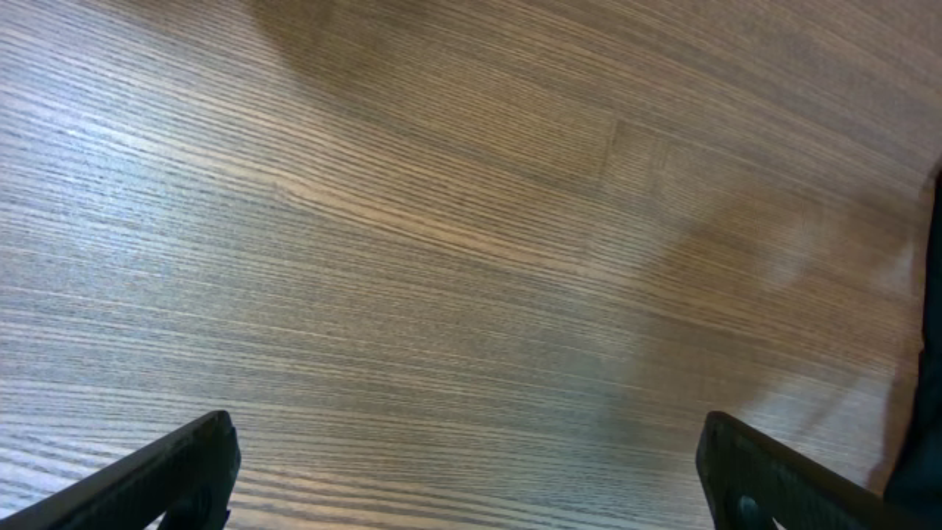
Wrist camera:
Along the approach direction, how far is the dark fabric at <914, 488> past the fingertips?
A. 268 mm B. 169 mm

B.

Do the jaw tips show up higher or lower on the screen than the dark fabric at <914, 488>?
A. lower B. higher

B.

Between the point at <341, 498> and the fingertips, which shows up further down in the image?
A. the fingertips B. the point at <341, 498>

B.

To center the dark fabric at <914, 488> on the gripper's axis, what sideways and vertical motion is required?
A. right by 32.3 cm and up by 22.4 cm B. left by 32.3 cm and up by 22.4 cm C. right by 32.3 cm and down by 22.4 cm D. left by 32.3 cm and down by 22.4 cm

C.

